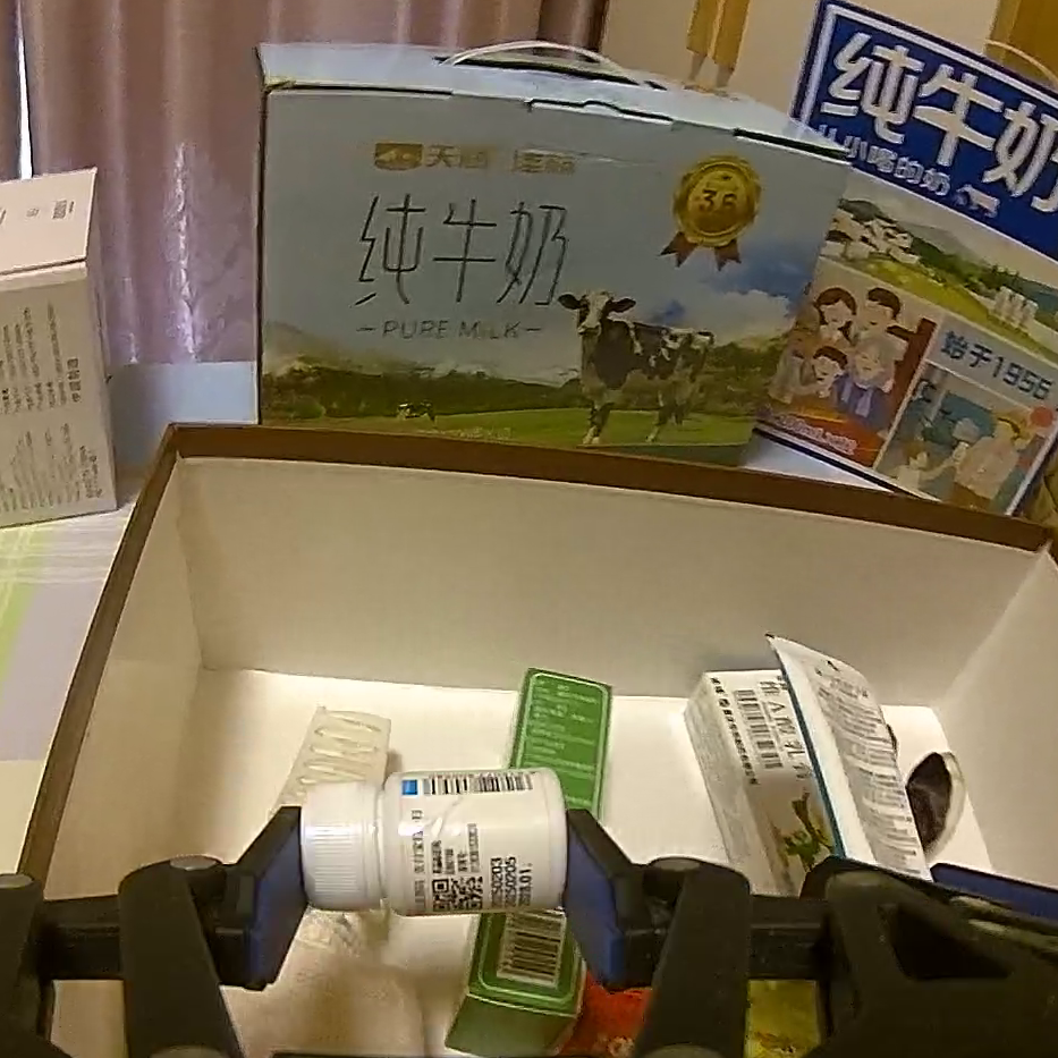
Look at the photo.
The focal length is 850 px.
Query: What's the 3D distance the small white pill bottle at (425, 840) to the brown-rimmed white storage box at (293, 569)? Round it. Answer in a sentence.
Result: The straight-line distance between the small white pill bottle at (425, 840) and the brown-rimmed white storage box at (293, 569) is 17 cm.
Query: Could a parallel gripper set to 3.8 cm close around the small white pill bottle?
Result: yes
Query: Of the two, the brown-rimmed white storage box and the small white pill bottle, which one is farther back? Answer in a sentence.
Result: When the brown-rimmed white storage box and the small white pill bottle are compared by camera distance, the farther is the brown-rimmed white storage box.
